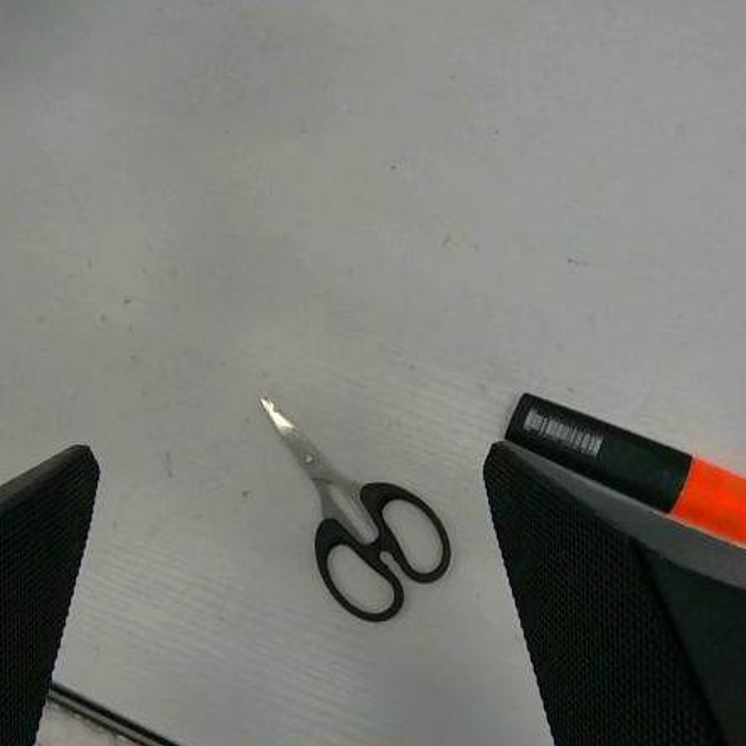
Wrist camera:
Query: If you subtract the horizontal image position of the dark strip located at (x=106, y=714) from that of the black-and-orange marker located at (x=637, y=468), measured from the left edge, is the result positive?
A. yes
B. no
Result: A
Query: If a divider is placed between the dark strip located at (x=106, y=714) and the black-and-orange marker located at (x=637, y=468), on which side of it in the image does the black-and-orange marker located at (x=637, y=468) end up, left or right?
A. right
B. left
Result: A
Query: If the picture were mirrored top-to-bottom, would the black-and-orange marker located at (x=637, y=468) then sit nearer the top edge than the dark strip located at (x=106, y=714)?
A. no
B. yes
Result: A
